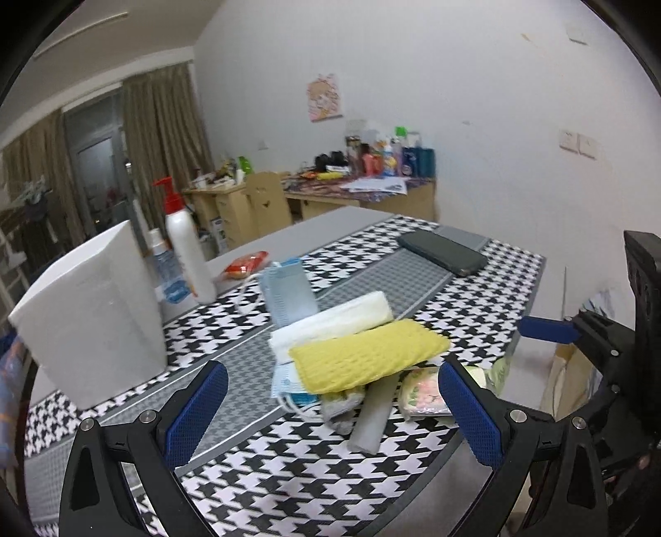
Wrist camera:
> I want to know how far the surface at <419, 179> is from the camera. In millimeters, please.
I'd say 1005 mm.
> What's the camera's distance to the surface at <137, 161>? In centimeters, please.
It's 235.5 cm away.
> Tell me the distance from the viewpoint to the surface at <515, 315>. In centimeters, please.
Looks like 25.3 cm.
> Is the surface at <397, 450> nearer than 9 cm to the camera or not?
No
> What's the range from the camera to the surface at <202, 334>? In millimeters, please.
The camera is 298 mm from the surface at <202, 334>.
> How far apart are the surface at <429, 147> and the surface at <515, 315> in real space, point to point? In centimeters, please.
It's about 107.7 cm.
